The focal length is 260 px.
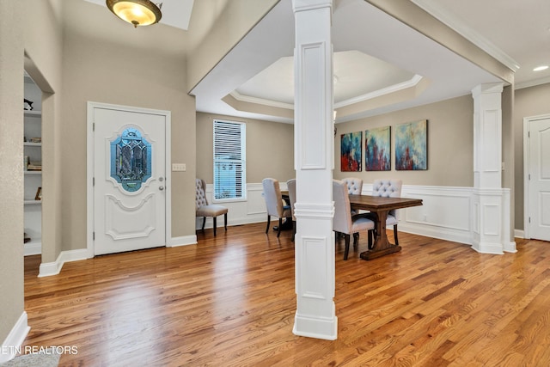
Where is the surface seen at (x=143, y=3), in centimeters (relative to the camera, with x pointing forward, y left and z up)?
(232, 116, 159)

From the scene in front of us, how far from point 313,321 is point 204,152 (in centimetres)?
434

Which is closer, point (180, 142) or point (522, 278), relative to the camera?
point (522, 278)

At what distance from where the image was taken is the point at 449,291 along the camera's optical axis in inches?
95.5

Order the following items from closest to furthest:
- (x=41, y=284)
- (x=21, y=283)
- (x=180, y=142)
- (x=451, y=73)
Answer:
(x=21, y=283) → (x=41, y=284) → (x=451, y=73) → (x=180, y=142)

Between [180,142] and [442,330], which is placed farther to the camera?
[180,142]

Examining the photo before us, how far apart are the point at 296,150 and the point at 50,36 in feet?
9.71

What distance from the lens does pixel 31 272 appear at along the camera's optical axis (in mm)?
2949

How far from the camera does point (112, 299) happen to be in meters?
2.29

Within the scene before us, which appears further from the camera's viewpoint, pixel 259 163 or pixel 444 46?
pixel 259 163

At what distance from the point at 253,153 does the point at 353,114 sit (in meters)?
2.36

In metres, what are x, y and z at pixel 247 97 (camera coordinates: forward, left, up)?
(5.39, 0.57, 1.76)

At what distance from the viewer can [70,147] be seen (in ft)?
10.9

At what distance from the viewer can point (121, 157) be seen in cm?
365

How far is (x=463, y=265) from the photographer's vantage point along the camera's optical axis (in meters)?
3.17

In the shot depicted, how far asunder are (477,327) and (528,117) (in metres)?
4.23

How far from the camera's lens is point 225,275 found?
9.36ft

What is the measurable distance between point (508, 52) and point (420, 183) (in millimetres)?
2262

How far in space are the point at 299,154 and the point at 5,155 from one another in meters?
1.78

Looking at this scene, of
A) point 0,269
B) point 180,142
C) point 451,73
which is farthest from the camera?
point 180,142

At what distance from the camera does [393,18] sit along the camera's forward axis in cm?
221

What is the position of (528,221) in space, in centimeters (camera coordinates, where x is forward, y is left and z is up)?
(434, -417, -62)

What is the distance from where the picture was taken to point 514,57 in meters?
3.48
